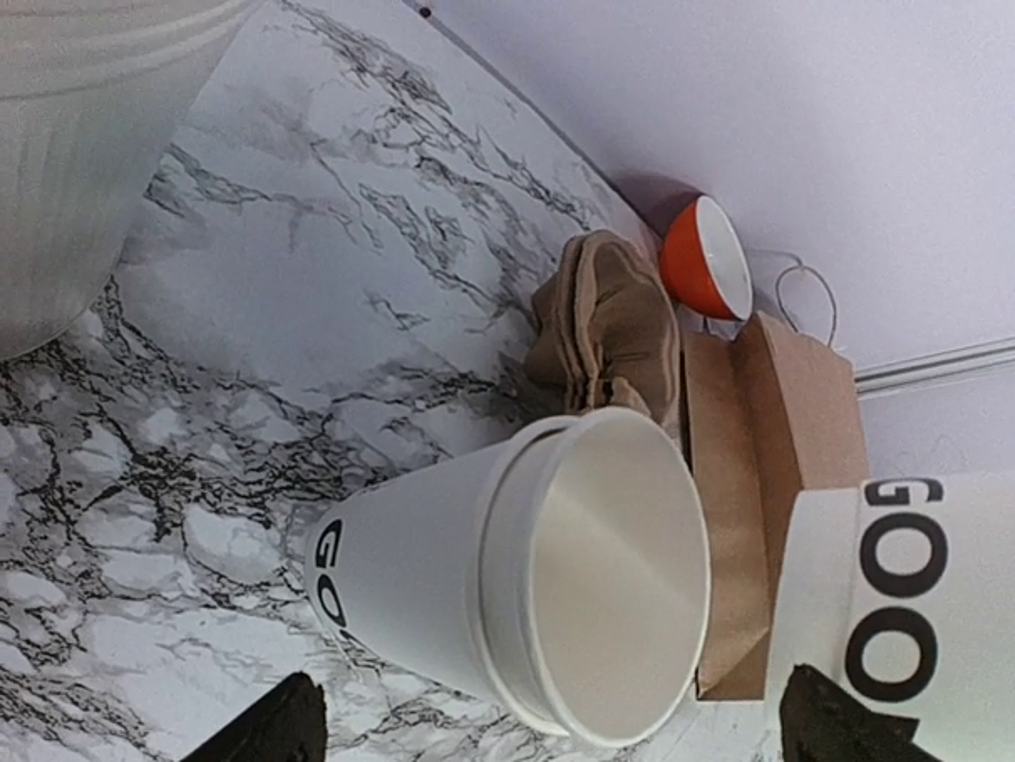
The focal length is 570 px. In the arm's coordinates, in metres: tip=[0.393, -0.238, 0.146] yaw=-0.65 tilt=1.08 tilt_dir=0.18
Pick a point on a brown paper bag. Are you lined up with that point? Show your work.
Brown paper bag: at (772, 427)
Where the gripper would land if it went straight down: (257, 631)
Offset right in the image ≈ 0.343 m
Offset up in the image ≈ 0.127 m
Image right, in the arm's axes = (cos(yaw), sin(yaw)) = (cos(-0.65), sin(-0.65)) = (0.796, -0.605)
Image up, in the arm's axes = (-sin(yaw), cos(yaw)) = (0.605, 0.796)
Move = offset right × image right + offset up × image up = 0.343 × (0.796, -0.605) + 0.127 × (0.605, 0.796) = (0.350, -0.106) m
Goal = tip + move = (0.393, -0.238) + (0.350, -0.106) = (0.743, -0.344) m
Length of the move = √(0.350² + (-0.106)²) = 0.366 m
Lined up (within 0.02 m)? 0.366 ≥ 0.02, so no
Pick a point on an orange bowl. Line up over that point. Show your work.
Orange bowl: at (700, 263)
Where the gripper would land if it went straight down: (257, 631)
Offset right in the image ≈ 0.297 m
Offset up in the image ≈ 0.260 m
Image right, in the arm's axes = (cos(yaw), sin(yaw)) = (cos(-0.65), sin(-0.65)) = (0.796, -0.605)
Image up, in the arm's axes = (-sin(yaw), cos(yaw)) = (0.605, 0.796)
Move = offset right × image right + offset up × image up = 0.297 × (0.796, -0.605) + 0.260 × (0.605, 0.796) = (0.394, 0.027) m
Goal = tip + move = (0.393, -0.238) + (0.394, 0.027) = (0.787, -0.211) m
Length of the move = √(0.394² + 0.027²) = 0.395 m
Lined up to begin with (within 0.02 m)? 0.395 ≥ 0.02, so no
